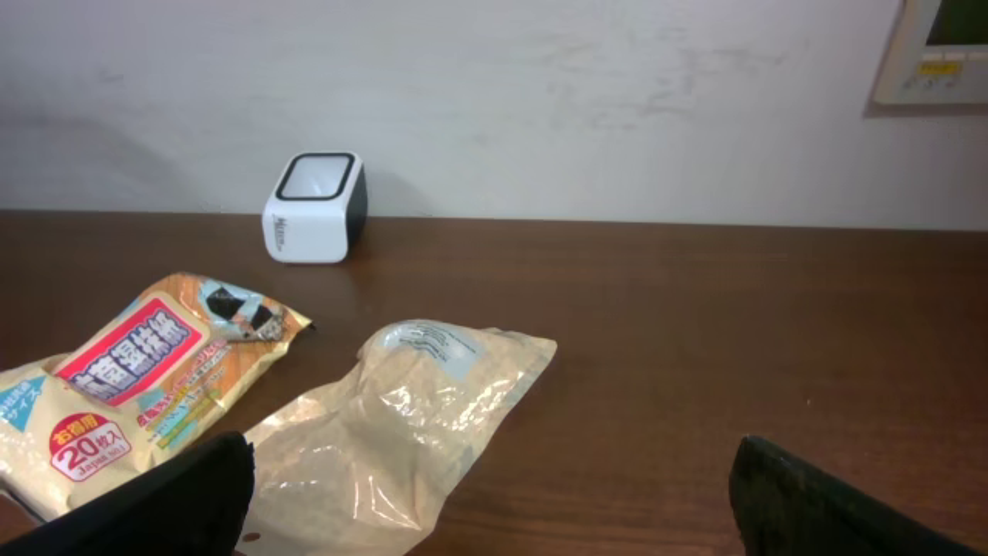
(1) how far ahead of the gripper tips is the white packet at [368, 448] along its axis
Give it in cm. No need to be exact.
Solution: 13
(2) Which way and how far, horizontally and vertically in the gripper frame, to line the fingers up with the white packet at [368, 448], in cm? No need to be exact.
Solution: 7 to the left and 12 down
